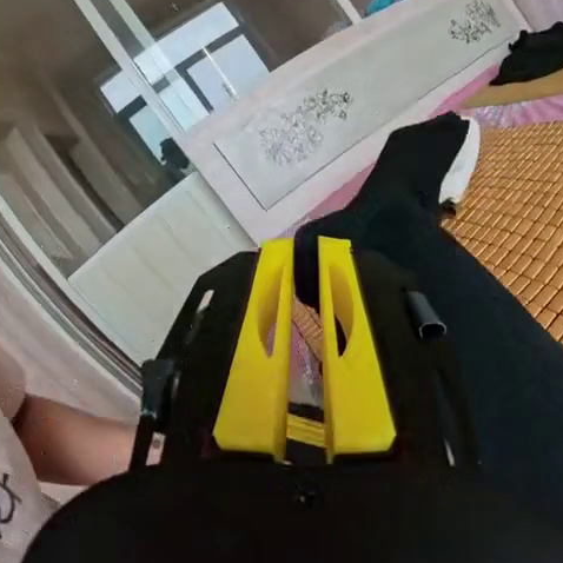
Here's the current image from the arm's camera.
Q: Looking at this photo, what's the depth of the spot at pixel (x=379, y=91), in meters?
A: Depth: 1.108 m.
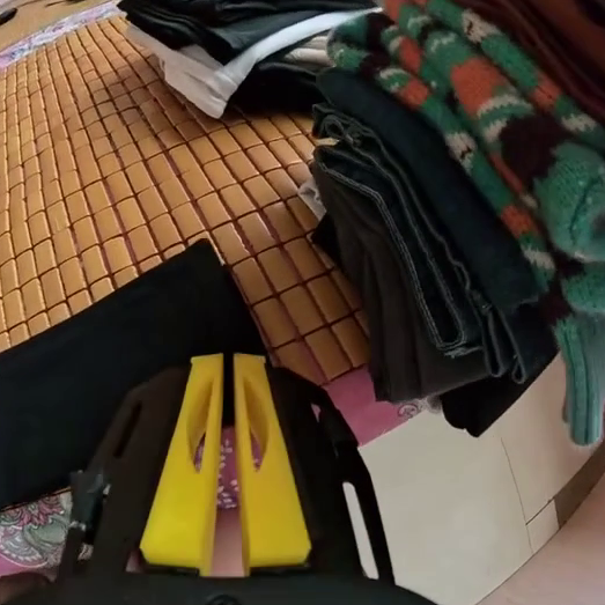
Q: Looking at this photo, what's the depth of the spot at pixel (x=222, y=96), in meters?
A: Depth: 0.270 m.
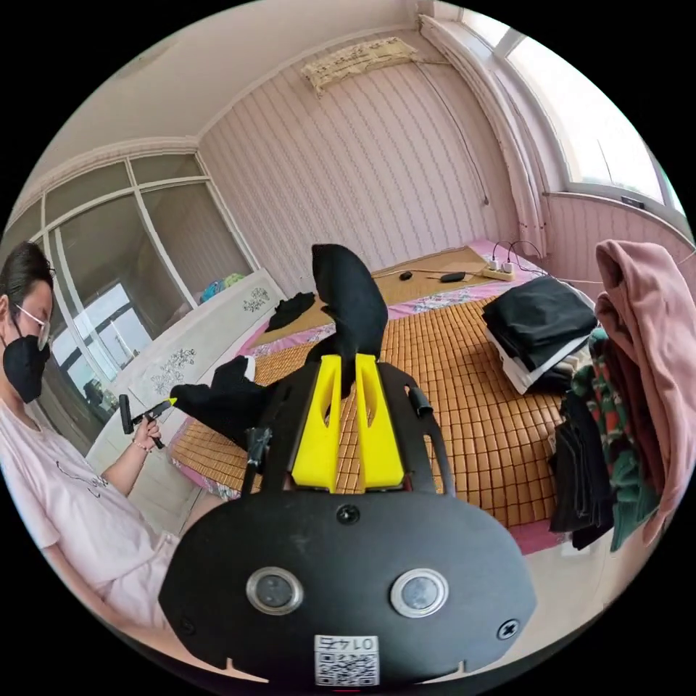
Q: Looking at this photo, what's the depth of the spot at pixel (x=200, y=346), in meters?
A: Depth: 1.255 m.
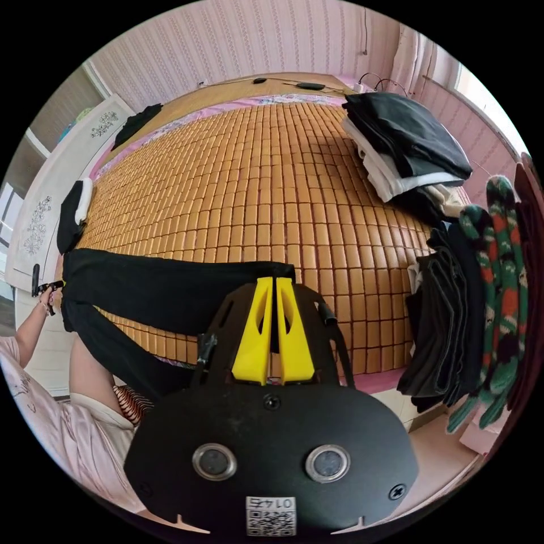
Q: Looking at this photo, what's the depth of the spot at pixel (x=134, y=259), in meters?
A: Depth: 0.252 m.
